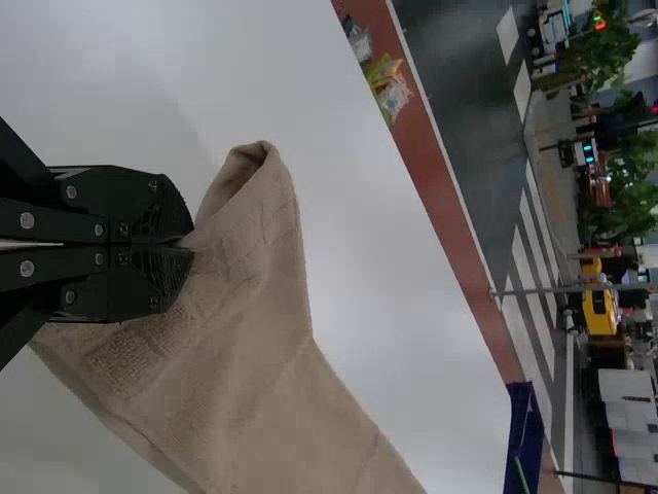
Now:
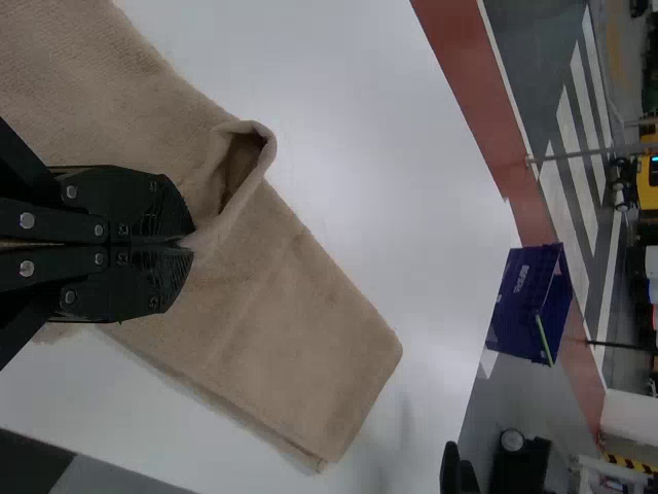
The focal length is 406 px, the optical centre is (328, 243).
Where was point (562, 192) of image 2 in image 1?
[522, 320]
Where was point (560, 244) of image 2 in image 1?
[530, 382]
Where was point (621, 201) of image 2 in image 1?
[571, 325]
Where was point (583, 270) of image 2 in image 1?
[545, 395]
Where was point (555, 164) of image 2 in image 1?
[514, 295]
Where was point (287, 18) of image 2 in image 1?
[387, 296]
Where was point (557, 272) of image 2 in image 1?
[530, 409]
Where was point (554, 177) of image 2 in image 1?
[514, 306]
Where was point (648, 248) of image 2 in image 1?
[600, 371]
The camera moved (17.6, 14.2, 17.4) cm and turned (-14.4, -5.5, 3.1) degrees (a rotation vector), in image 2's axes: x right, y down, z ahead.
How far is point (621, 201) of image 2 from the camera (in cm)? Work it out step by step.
Match in image 1: (571, 325)
Lens distortion: small
Without the rotation = (571, 325) rotated by (14.4, 5.5, -3.1) degrees = (625, 209)
Disparity in y = 209 − 201 = 8 px, too small to triangulate
Depth ≈ 645.6 cm
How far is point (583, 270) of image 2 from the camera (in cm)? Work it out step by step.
Match in image 1: (545, 395)
Lens distortion: small
Without the rotation = (545, 395) rotated by (14.4, 5.5, -3.1) degrees = (589, 279)
Disparity in y = 279 − 270 = 9 px, too small to triangulate
Depth ≈ 480.3 cm
